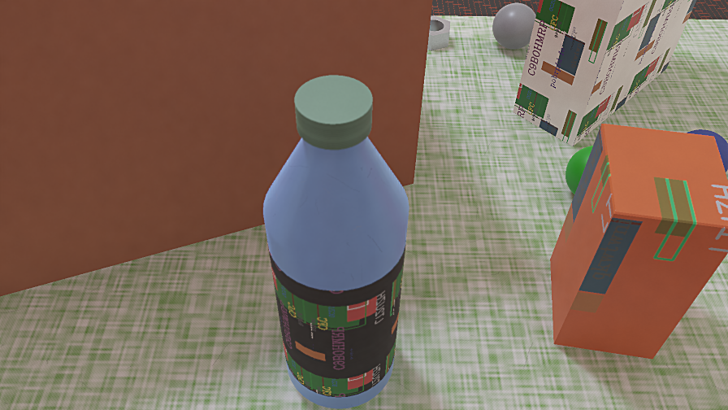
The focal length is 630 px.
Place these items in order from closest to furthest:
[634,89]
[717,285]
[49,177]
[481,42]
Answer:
[49,177]
[717,285]
[634,89]
[481,42]

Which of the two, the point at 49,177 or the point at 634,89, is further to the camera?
the point at 634,89

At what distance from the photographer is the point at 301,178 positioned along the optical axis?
25.6 cm

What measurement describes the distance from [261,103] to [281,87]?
1.6 cm

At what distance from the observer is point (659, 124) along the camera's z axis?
21.48 inches

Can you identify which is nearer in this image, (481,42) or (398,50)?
(398,50)

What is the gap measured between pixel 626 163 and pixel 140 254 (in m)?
0.32

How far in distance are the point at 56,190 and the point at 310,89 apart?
20.9 cm

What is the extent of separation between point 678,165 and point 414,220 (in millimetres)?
190

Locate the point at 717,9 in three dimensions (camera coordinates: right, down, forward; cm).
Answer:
(111.2, -61.4, 198.0)

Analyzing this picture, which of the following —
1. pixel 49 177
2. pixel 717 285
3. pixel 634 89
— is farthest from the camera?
pixel 634 89

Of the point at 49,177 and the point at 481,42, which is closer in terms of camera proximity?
the point at 49,177

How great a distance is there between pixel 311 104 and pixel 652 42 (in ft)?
1.30

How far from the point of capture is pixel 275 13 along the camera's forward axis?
0.34 metres

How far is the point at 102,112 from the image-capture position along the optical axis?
348 millimetres

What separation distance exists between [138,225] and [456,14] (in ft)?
5.55

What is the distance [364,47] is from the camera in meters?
0.38

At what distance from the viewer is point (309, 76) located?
38.3 cm

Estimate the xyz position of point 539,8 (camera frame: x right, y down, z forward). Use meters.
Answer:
(0.133, -0.149, 0.478)

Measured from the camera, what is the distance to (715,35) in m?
0.64

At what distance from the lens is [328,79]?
0.821ft

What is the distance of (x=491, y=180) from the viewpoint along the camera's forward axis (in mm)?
496

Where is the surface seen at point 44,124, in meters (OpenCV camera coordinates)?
(-0.173, -0.044, 0.340)
